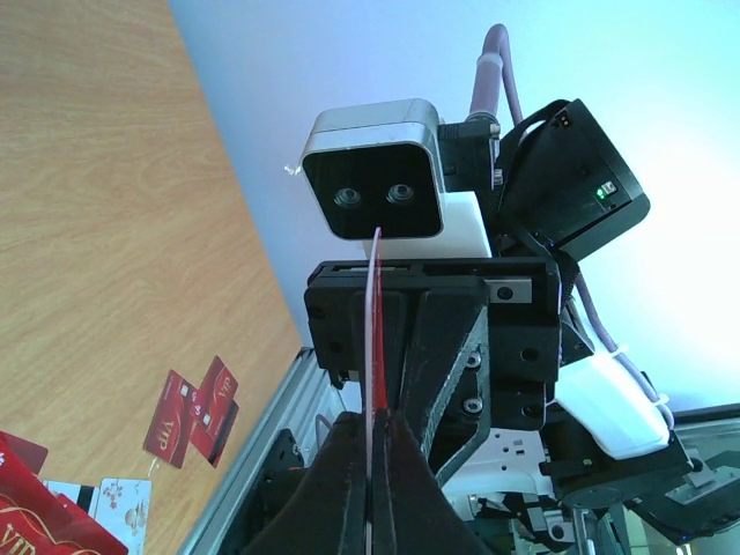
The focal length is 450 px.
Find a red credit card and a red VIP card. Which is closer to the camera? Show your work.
Red credit card: at (168, 436), depth ≈ 44.2 cm
Red VIP card: at (214, 396), depth ≈ 52.5 cm
Depths: 44.2 < 52.5
Closer to the camera: red credit card
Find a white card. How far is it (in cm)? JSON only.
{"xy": [121, 513], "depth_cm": 37.3}
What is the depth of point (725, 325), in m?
0.690
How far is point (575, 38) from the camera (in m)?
0.591
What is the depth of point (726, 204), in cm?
62.8
